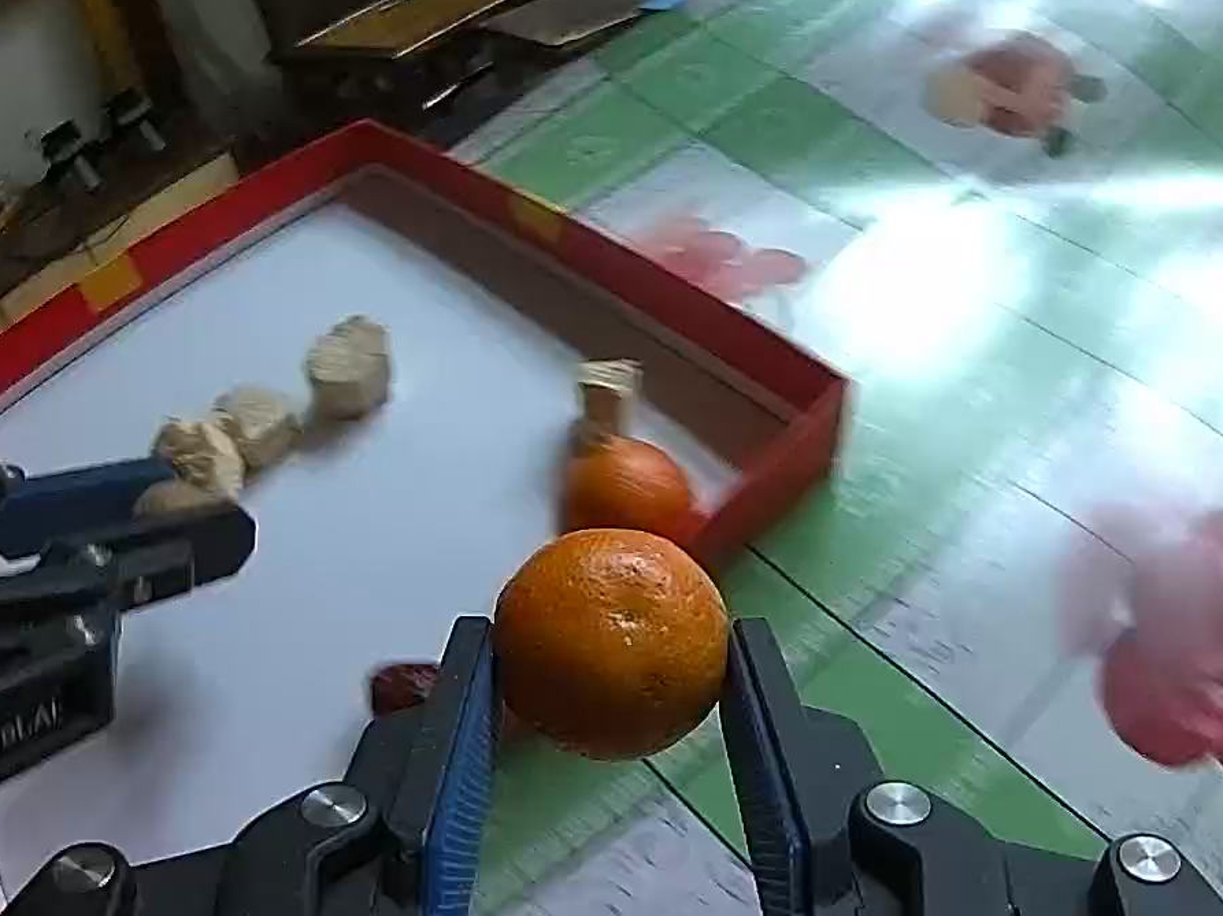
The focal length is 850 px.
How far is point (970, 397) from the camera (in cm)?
24.3
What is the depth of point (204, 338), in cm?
30.3
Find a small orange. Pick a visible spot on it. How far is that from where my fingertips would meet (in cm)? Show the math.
Where the fingertips would meet: at (602, 666), depth ≈ 12.9 cm
Small orange: at (623, 482), depth ≈ 19.1 cm
Ahead = object depth − fingertip depth = 19.1 − 12.9 = 6.2 cm
Right of the fingertips ≈ 0.5 cm
Down from the fingertips ≈ -2.5 cm
Distance = √(ahead² + right² + down²) = √(6.2² + 0.5² + (-2.5)²) = 6.7 cm
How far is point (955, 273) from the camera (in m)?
0.285
